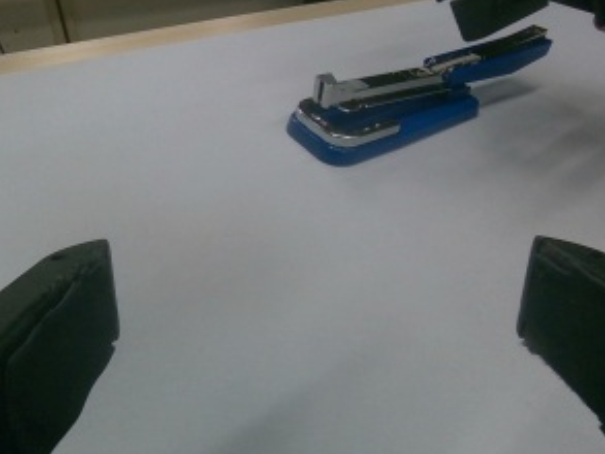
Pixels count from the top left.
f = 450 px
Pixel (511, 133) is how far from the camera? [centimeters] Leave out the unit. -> 30.8
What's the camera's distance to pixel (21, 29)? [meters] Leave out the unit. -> 1.188
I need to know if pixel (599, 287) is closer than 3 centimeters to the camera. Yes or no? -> no
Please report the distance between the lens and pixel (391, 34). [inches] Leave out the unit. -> 17.1
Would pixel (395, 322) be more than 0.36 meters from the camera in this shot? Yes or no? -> no
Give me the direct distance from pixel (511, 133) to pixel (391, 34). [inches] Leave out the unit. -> 7.3
